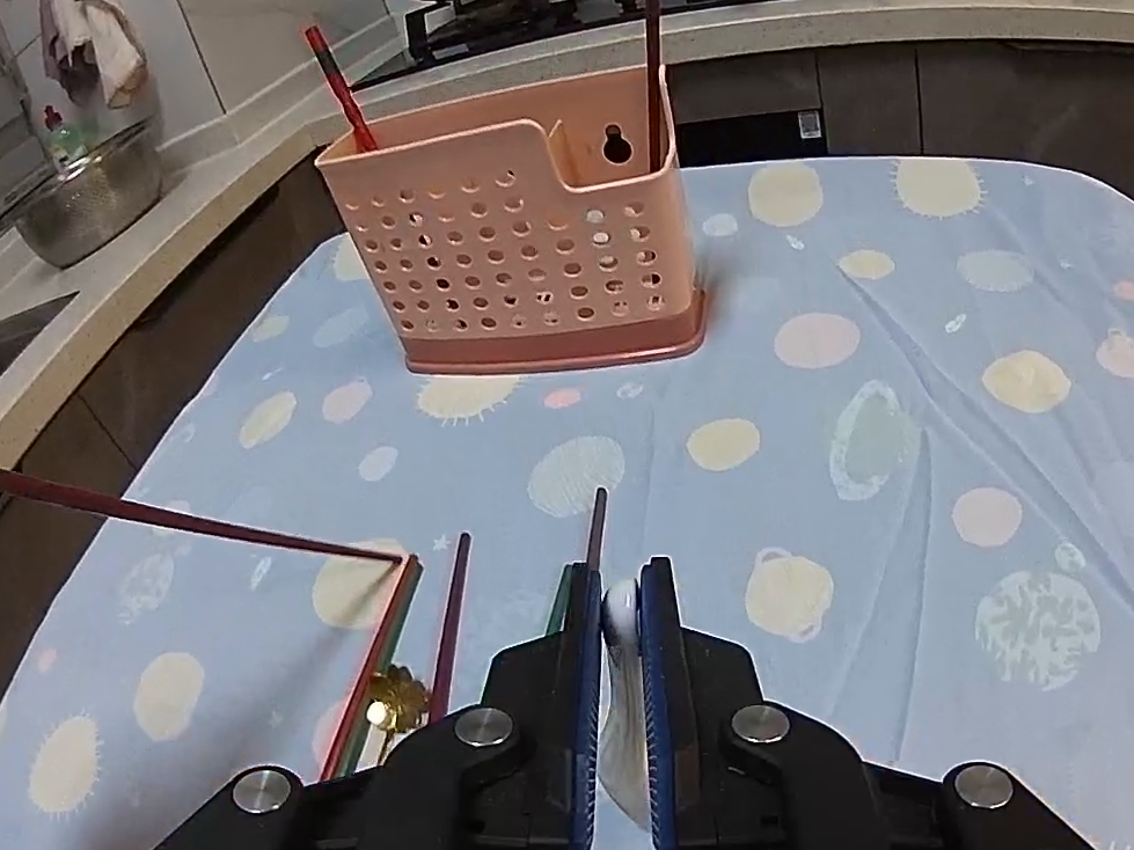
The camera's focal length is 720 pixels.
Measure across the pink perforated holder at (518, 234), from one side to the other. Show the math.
Physical size ≈ 15.9 cm
Edge pixels: (486, 93), (534, 371)
Apparent size = √((534 - 486)² + (371 - 93)²) = 282 px
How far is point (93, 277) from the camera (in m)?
0.66
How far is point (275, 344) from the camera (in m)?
0.51
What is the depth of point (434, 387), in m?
0.42
